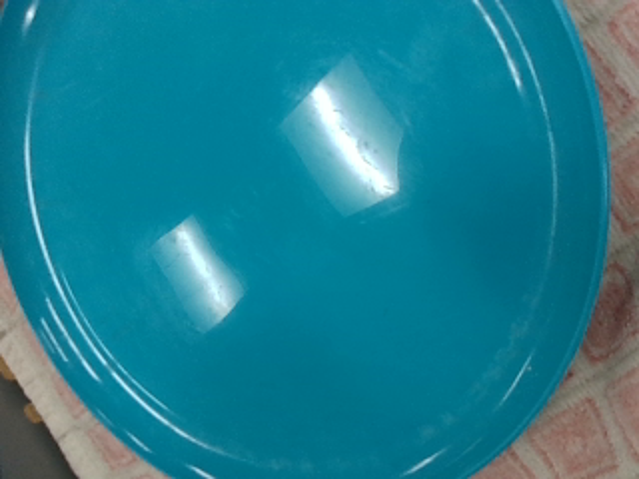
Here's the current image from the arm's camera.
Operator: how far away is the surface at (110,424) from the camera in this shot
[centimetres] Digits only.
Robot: 19.3
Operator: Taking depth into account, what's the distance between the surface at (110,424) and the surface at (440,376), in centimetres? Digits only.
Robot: 10.8
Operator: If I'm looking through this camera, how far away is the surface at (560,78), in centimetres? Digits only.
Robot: 12.2
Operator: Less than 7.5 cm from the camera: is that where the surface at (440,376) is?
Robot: no
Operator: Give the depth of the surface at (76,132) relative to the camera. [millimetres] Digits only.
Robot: 181
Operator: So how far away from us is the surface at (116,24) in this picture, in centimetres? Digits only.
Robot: 16.8
